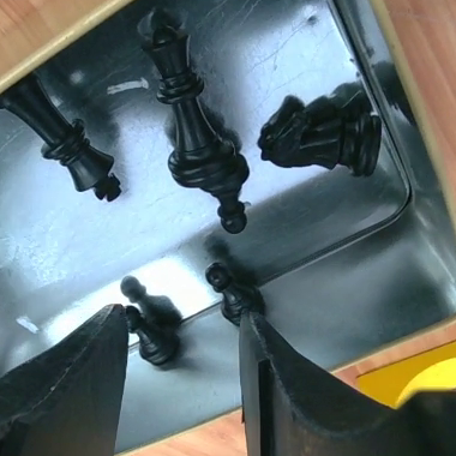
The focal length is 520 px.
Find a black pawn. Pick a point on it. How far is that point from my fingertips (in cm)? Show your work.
Where the fingertips would meet: pixel (180, 320), depth ≈ 14.9 cm
Black pawn: pixel (208, 165), depth ≈ 13.7 cm
Ahead = object depth - fingertip depth = 13.7 - 14.9 = -1.2 cm
Right of the fingertips ≈ 0.8 cm
Down from the fingertips ≈ -4.3 cm
Total distance = √(ahead² + right² + down²) = √((-1.2)² + 0.8² + (-4.3)²) = 4.5 cm
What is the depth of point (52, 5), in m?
0.121
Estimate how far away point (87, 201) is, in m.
0.162
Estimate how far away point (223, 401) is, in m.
0.165
